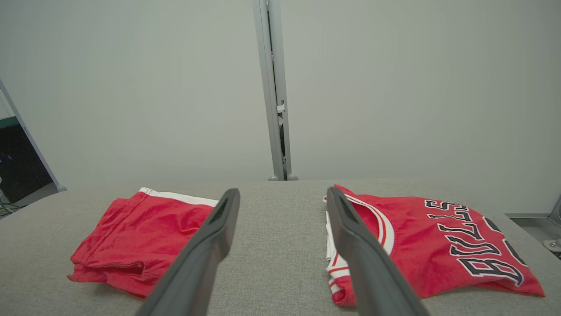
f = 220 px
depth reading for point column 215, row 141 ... 30.5 inches
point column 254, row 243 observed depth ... 12.2 inches
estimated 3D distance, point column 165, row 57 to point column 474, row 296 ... 34.6 inches
